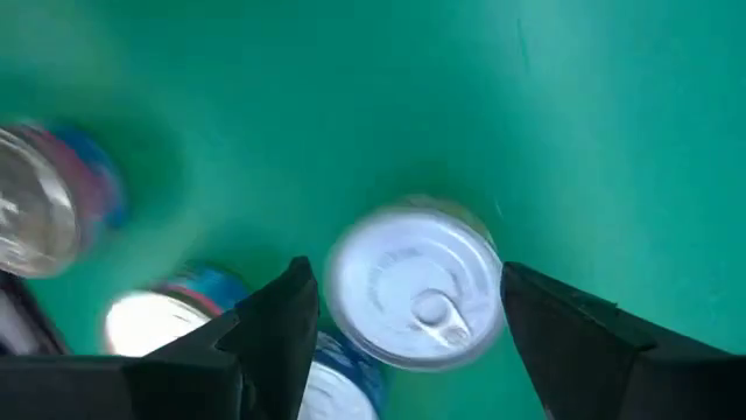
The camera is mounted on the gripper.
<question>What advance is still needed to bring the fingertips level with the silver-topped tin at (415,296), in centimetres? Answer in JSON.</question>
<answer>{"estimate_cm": 5.6}</answer>
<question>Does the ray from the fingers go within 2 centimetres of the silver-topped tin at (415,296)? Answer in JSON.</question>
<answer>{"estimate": false}</answer>
